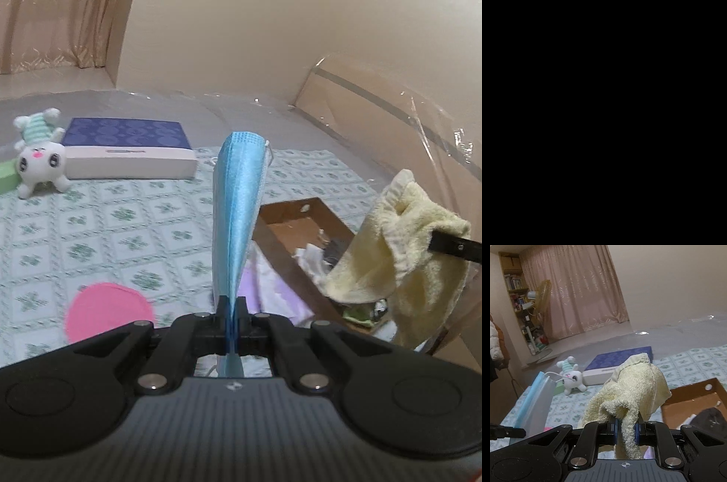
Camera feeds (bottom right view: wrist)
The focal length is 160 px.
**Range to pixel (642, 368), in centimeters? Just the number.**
15.6

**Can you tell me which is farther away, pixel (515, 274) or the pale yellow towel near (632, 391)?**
pixel (515, 274)

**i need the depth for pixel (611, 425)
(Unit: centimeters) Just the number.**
10.5

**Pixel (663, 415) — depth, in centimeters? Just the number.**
47.3

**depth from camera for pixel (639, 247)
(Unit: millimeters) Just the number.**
1166

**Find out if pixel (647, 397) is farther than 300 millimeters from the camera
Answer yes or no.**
No

